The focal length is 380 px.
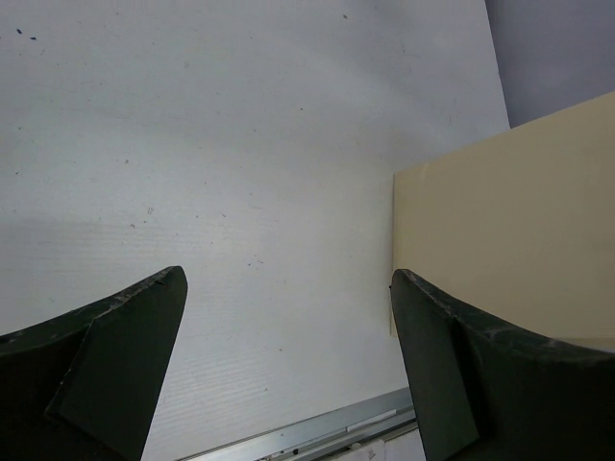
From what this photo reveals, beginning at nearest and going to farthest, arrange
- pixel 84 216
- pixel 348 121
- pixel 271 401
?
pixel 84 216
pixel 271 401
pixel 348 121

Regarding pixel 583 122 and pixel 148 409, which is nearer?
pixel 148 409

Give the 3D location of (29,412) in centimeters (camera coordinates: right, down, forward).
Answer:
(-4.8, 3.2, 6.6)

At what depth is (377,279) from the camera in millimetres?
448

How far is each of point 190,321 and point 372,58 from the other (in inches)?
16.49

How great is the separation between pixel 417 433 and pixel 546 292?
23.9 cm

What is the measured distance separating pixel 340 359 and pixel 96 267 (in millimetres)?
252

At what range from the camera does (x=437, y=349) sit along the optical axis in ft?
0.325

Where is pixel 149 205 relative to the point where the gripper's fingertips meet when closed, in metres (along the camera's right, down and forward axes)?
(-0.123, -0.041, 0.171)

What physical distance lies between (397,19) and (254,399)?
55.9 cm

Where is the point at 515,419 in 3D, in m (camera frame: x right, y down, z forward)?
(0.037, 0.032, 0.065)

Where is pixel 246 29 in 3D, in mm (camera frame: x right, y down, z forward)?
(-59, -224, 409)

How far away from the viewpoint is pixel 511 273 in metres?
0.327

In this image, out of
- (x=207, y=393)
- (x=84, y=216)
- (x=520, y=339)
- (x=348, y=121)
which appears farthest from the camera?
(x=348, y=121)

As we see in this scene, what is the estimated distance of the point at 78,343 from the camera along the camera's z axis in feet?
0.264

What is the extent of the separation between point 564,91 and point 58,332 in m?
0.848

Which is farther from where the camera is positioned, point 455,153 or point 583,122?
point 455,153

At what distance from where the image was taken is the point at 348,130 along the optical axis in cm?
46.6

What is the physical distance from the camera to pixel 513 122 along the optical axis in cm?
75.1

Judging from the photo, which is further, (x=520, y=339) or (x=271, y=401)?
(x=271, y=401)

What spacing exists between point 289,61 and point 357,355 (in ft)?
1.120

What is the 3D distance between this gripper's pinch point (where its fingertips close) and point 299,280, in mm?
241

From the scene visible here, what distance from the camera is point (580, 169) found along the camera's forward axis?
0.294 meters

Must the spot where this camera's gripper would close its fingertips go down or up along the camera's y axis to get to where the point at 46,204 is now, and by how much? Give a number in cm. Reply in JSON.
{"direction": "up", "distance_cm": 3.9}

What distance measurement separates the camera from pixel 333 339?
399 millimetres

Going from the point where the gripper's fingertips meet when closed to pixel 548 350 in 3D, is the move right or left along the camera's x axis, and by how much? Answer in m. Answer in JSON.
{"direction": "right", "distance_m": 0.051}

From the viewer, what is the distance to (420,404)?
4.50 inches
